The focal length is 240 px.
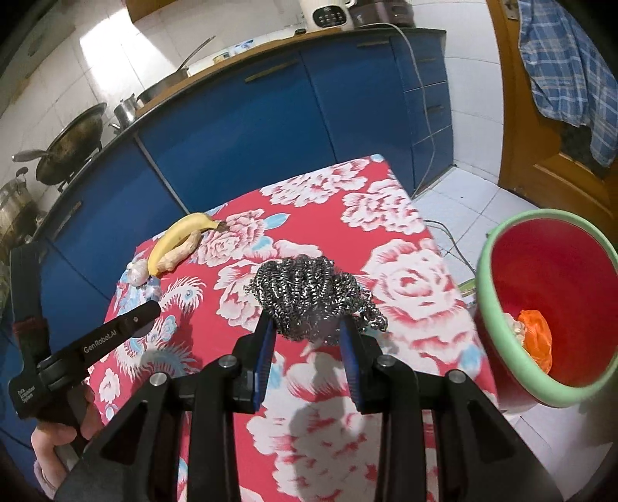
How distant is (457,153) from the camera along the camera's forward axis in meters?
1.027

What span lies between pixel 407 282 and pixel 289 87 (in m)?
0.583

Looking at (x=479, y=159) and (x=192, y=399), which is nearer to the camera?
(x=192, y=399)

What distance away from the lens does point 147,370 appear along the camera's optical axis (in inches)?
8.69

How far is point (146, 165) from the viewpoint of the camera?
445 millimetres

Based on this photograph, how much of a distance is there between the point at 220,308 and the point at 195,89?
0.497m

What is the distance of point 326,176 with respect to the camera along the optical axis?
1.191ft

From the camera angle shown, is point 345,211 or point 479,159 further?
point 479,159

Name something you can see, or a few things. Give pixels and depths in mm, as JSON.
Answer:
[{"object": "coiled steel scourer", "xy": [309, 294], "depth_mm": 112}, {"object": "round bin", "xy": [502, 328], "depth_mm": 141}, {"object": "tablecloth", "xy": [406, 278], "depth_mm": 198}]

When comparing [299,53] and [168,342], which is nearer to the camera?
[168,342]

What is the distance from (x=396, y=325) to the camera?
0.173 metres

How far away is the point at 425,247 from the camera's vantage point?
21.1 cm

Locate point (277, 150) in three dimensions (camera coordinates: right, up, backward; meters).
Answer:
(-0.081, 0.290, -0.605)

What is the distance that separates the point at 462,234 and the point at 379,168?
0.730 m

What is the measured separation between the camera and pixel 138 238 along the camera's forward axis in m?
0.519

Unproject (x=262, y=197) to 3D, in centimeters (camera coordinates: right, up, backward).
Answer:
(-7.4, 9.7, -38.3)

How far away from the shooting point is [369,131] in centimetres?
71.5

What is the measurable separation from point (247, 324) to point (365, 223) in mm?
167
